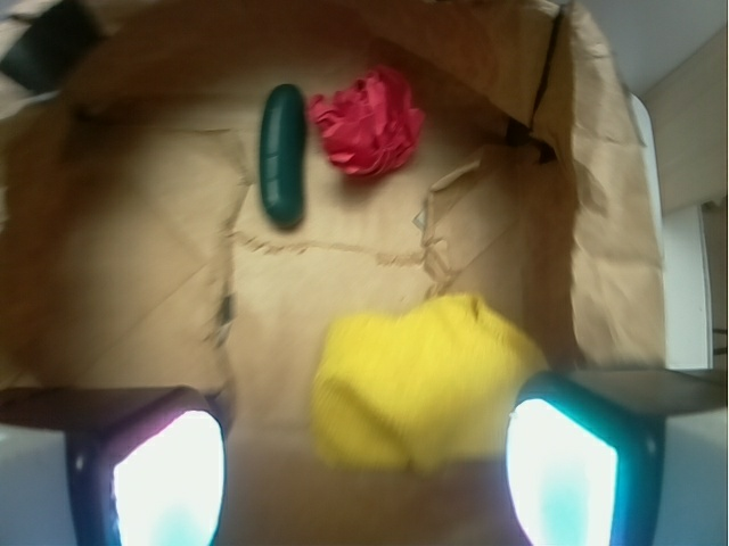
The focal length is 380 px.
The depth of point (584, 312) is 10.1 cm.
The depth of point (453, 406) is 14.2 cm.
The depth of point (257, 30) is 17.1 cm.
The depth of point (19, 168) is 13.9 cm.
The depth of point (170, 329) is 19.4 cm.
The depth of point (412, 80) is 19.4 cm.
